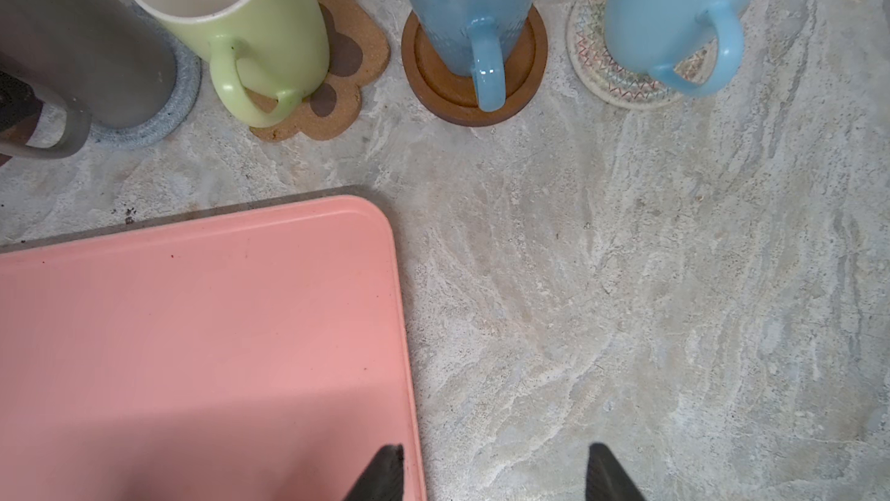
**Question:** Looking at this frame, how far are the fingertips from the blue-grey crochet coaster at x=176, y=105? Measure in centimeters. Roughly is fine. Return JSON.
**Answer:** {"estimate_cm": 34}

**Question:** left or right to line up w/ the paw-shaped coaster at x=356, y=54? Return JSON.
**Answer:** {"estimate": "left"}

**Question:** Give me the side offset to the wooden disc at x=526, y=87, measured from the fingertips. Measure in centimeters. Roughly is fine. Return JSON. Positive means left.
**Answer:** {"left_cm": -3}

**Question:** How far is the beige crochet coaster at x=595, y=60 beyond where the jaws currently end, along the gripper axis? Measure in centimeters. Roughly is fine. Return JSON.
**Answer:** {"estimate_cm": 27}

**Question:** Am I supposed to move up or down in my camera frame to point at the paw-shaped coaster at x=356, y=54? Return JSON.
**Answer:** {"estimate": "up"}

**Question:** How far is the paw-shaped coaster at x=356, y=54 beyond where the jaws currently end, along the gripper axis? Measure in centimeters. Roughly is fine. Return JSON.
**Answer:** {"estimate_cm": 27}

